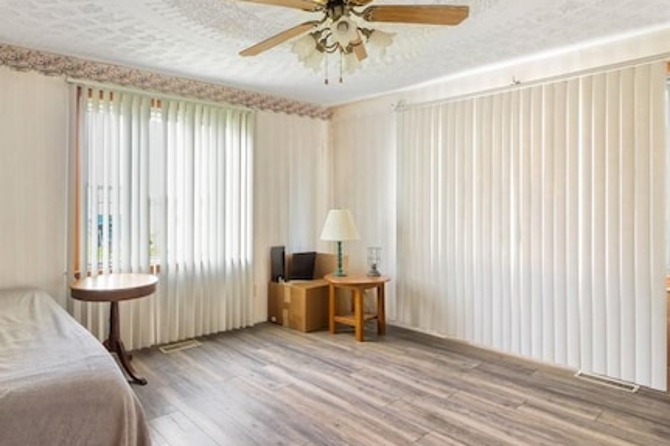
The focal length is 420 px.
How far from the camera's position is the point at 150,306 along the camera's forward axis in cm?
357

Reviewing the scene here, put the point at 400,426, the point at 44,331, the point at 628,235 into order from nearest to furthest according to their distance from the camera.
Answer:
the point at 44,331, the point at 400,426, the point at 628,235

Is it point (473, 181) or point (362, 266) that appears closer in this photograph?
point (473, 181)

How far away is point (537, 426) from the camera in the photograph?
256 centimetres

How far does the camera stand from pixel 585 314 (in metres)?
3.33

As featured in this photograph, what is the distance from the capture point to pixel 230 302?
414 cm

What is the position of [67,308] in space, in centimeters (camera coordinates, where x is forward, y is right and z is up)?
(308, -211, -67)

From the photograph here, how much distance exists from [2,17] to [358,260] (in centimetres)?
374

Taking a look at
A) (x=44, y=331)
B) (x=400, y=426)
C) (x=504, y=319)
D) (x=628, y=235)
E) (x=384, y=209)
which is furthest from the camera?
(x=384, y=209)

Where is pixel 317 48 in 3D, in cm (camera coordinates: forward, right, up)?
(223, -10, 92)

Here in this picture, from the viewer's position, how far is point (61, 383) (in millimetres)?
1443

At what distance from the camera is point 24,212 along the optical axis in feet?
9.46

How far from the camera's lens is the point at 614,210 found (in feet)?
10.5

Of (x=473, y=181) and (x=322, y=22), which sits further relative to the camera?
(x=473, y=181)

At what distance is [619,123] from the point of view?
124 inches

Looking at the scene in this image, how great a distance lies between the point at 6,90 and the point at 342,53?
2.48m

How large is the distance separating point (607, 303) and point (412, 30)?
235 cm

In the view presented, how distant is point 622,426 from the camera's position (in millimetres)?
2606

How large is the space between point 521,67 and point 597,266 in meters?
1.65

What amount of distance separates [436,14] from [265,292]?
3287mm

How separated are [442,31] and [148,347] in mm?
3411

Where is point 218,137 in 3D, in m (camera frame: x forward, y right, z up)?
(3.96, -1.15, 0.83)

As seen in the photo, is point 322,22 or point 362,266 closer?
point 322,22
